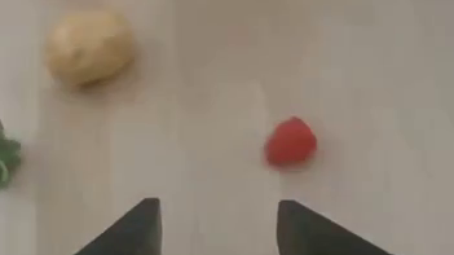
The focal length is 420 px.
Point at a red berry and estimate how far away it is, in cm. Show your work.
Location: (291, 146)
Edge pixels: (265, 155), (312, 132)
Apparent span = sqrt((312 - 265)^2 + (155 - 132)^2) = 52 px
Real span ≈ 2.8 cm
Depth = focal length * real span / apparent span = 420 * 2.8 / 52 = 22.6 cm
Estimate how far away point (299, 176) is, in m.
0.223
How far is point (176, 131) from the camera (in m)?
0.245
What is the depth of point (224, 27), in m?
0.263
